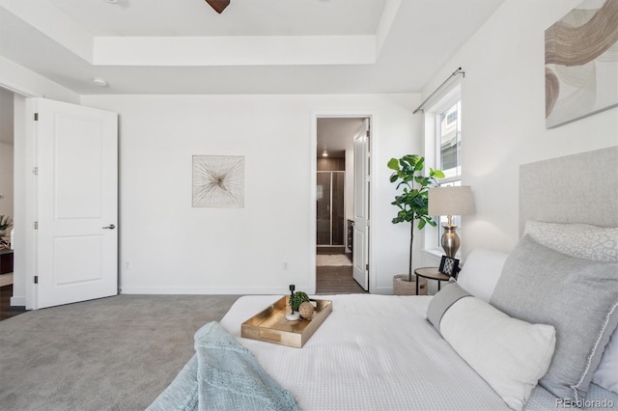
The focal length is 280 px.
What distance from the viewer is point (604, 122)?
126 centimetres

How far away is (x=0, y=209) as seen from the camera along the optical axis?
232 inches

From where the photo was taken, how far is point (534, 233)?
1.40 meters

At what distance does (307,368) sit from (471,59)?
8.71ft

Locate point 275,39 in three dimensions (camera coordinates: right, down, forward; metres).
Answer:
(-0.34, -1.68, 2.82)

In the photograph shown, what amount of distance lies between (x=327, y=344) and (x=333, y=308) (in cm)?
43

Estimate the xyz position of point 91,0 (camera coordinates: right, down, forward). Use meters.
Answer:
(-1.83, -1.72, 2.34)

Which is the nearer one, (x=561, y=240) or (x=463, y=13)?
(x=561, y=240)

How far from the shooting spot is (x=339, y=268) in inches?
196

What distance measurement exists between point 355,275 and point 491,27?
3.25 metres

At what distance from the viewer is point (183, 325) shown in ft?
8.65

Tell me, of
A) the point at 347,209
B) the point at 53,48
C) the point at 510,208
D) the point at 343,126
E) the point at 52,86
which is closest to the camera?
the point at 510,208

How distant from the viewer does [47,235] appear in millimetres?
3115

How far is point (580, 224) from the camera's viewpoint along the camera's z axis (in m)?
1.24

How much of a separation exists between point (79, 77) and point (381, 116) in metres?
3.57

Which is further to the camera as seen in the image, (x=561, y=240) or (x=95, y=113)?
(x=95, y=113)

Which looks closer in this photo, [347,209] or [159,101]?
[159,101]

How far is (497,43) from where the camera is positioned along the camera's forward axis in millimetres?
2021

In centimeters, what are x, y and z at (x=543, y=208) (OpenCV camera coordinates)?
(132, 2, 157)

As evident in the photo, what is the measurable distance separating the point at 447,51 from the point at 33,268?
486cm

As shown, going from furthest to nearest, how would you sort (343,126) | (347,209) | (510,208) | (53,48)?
(347,209)
(343,126)
(53,48)
(510,208)

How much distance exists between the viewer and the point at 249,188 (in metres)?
3.66

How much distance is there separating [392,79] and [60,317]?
4.33 m
